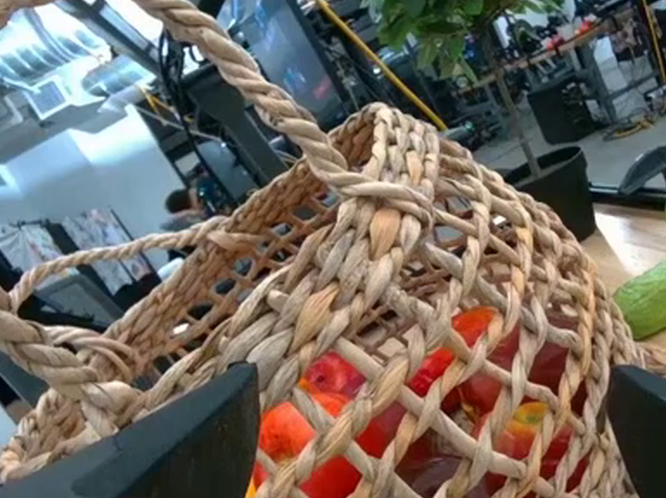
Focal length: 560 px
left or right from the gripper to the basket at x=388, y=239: Left.
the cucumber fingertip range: 38.5 cm.
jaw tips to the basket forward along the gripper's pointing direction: 8.9 cm.
